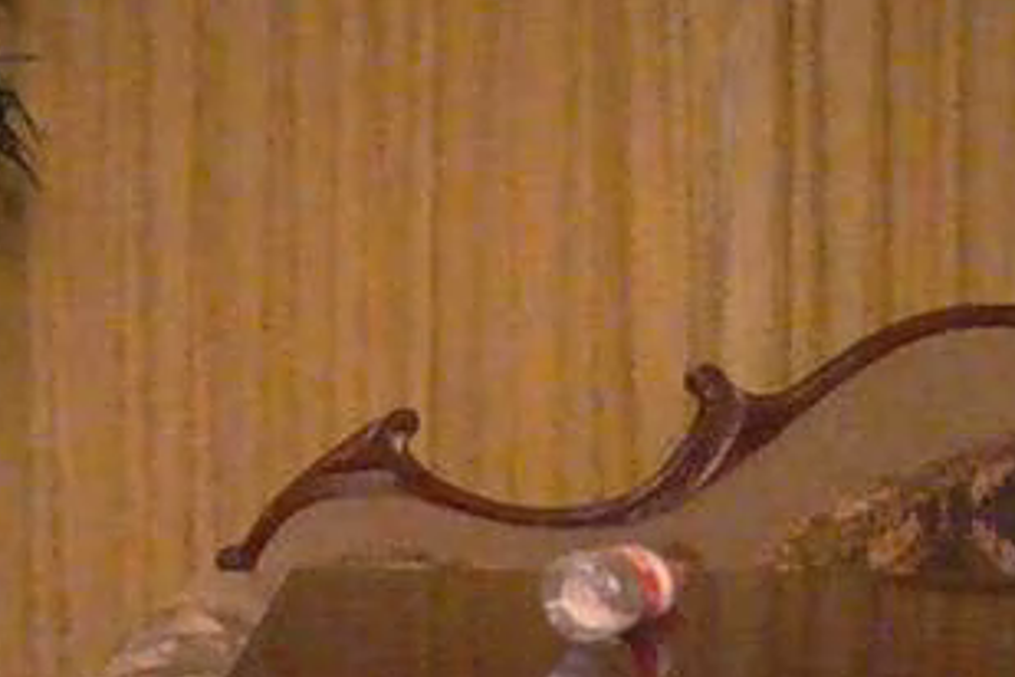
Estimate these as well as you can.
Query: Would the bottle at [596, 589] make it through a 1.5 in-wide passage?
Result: no
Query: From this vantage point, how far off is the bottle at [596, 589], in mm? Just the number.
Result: 940
